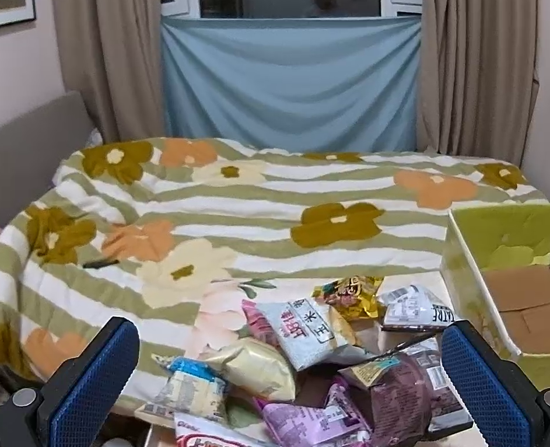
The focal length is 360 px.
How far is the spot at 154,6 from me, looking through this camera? 1.300 meters.
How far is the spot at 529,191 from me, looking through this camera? 1.079 meters.
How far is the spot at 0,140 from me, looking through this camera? 0.981 meters.
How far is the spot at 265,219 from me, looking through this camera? 1.073 meters.
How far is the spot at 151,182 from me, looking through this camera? 1.259 meters.
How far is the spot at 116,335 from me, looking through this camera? 0.094 meters.
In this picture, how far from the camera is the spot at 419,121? 1.486 meters.
